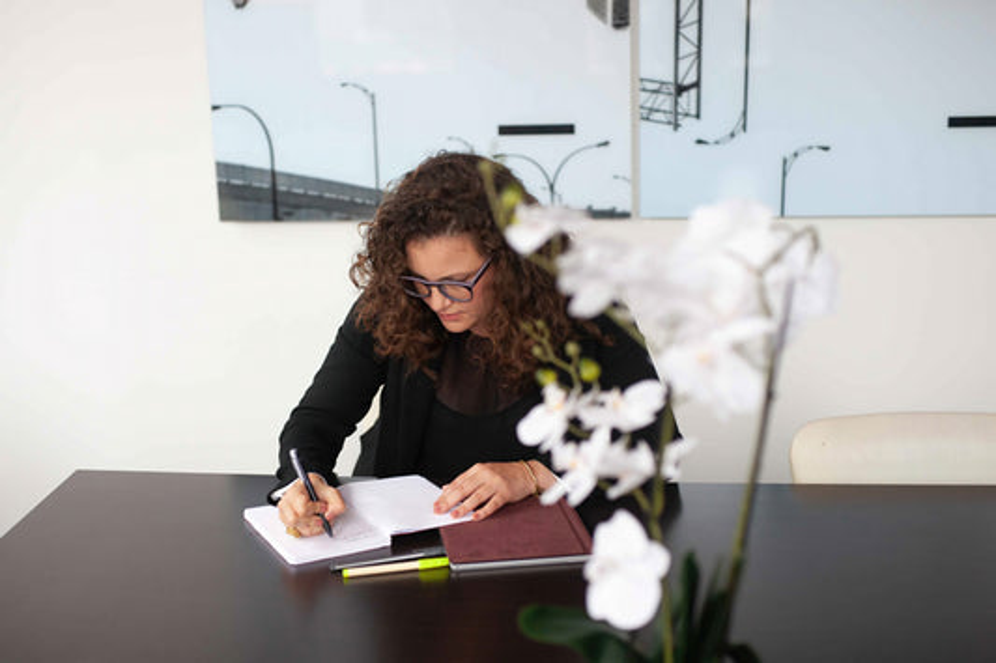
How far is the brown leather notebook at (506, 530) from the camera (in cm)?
127.7
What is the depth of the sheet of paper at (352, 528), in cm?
138.2
